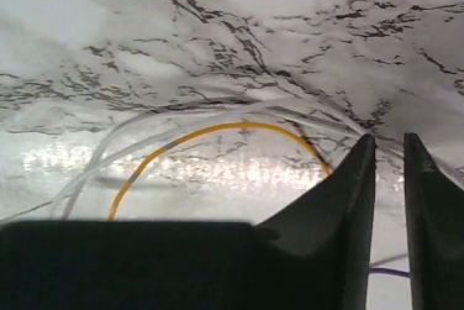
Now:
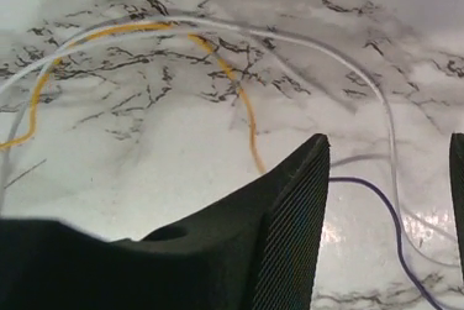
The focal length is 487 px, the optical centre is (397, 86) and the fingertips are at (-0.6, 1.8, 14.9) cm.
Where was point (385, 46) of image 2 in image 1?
out of view
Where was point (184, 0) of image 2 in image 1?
[286, 50]
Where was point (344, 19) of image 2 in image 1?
out of view
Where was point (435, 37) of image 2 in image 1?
out of view
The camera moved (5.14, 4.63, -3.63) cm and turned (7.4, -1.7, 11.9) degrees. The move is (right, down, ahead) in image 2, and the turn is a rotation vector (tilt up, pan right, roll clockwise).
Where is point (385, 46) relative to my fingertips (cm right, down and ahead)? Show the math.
Match in image 1: out of view, so can't triangulate
Depth by eye ≈ 18.9 cm
Right of the camera = (x - centre x) · depth / focal length = (385 - 397) · 18.9 / 487 = -0.5 cm
Down from the camera = (y - centre y) · depth / focal length = (46 - 86) · 18.9 / 487 = -1.6 cm
Offset = (right, down, depth) - fingertips = (-0.5, -1.6, 18.9) - (-0.6, 1.8, 14.9) = (0.1, -3.4, 4.0) cm
Would closing now pinch that exact spot? no
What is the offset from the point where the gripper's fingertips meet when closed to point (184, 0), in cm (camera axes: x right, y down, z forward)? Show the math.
Match in image 1: (286, 50)
Lens distortion: small
With the camera's turn undone = (286, 50) rotated by (-7.4, 1.7, -11.9) degrees = (302, 135)
Disparity in y = 135 - 0 = 135 px
Pixels from centre = 135 - 86 = 49 px
Depth = (focal length · move down - pixels from centre · move ahead) / disparity = (487 · 4.63 - 49 · (-3.63)) / 135 = (2254.81 - (-177.87)) / 135 = 2432.68 / 135 = 18.0 cm
Right of the camera = (x - centre x) · depth / focal length = (184 - 397) · 18.0 / 487 = -7.9 cm
Down from the camera = (y - centre y) · depth / focal length = (0 - 86) · 18.0 / 487 = -3.2 cm
Offset = (right, down, depth) - fingertips = (-7.9, -3.2, 18.0) - (-0.6, 1.8, 14.9) = (-7.3, -5.0, 3.1) cm
Would closing now pinch that exact spot? no
